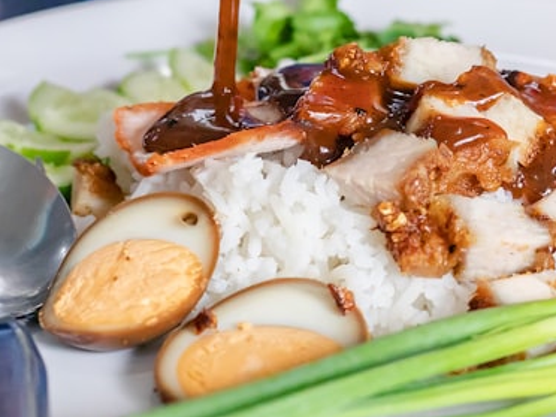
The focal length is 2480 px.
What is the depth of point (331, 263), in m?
0.616
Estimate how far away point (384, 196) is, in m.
0.611
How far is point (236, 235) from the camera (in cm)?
61.8
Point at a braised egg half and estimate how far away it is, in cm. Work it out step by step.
Location: (257, 337)
Endpoints: (156, 371), (353, 304)
Size in pixels = √((353 − 156)² + (371 − 304)²) = 208 px
True size ≈ 4.8 cm
Distance = focal length × true size ÷ size in pixels = 2480 × 4.8 ÷ 208 = 57.2 cm
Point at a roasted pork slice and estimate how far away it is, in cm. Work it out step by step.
Location: (220, 148)
Endpoints: (132, 165), (301, 132)
Size in pixels = √((301 − 132)² + (165 − 132)²) = 172 px
True size ≈ 4.3 cm
Distance = focal length × true size ÷ size in pixels = 2480 × 4.3 ÷ 172 = 62.0 cm
